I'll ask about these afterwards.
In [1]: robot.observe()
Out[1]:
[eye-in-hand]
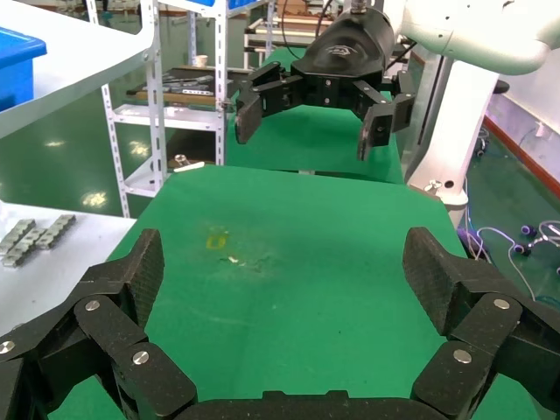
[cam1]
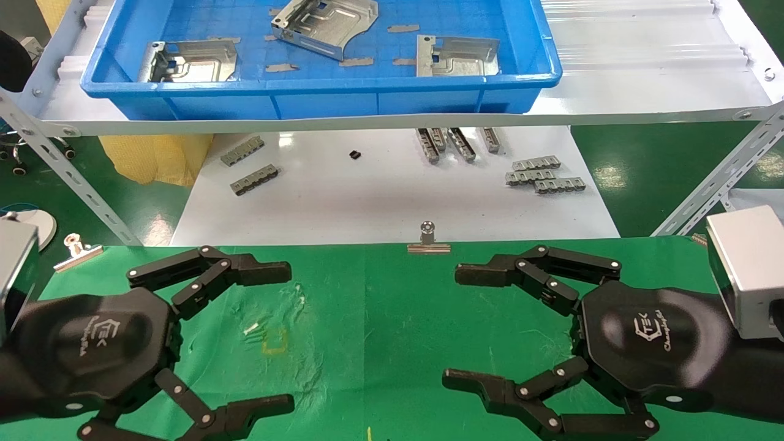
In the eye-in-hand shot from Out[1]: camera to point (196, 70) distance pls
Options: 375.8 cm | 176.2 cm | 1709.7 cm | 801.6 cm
176.2 cm
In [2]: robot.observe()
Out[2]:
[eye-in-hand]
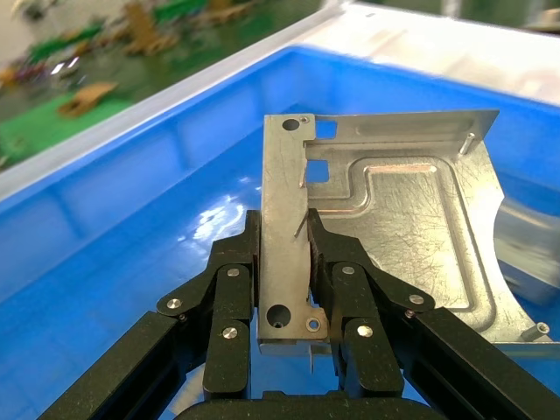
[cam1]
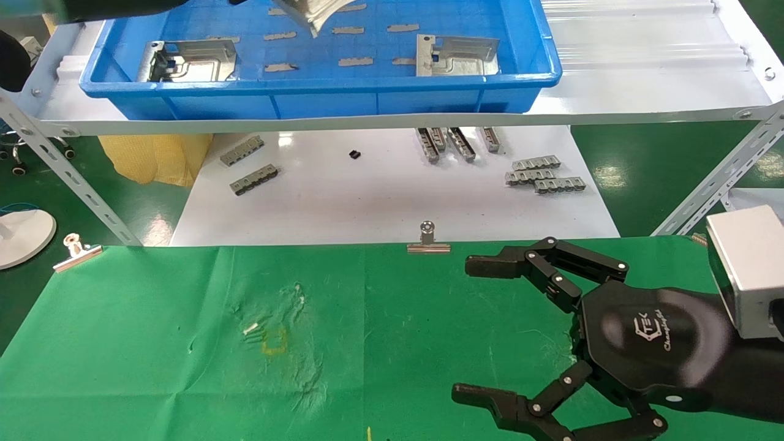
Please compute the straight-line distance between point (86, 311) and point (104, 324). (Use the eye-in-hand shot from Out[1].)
0.9 cm
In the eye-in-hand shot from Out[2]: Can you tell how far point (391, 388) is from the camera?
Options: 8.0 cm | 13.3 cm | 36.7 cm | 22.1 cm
8.0 cm
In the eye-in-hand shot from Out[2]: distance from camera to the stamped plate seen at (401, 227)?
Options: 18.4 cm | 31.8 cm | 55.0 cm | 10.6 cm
18.4 cm
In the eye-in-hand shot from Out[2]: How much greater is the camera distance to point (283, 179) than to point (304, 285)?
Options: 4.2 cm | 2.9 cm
2.9 cm
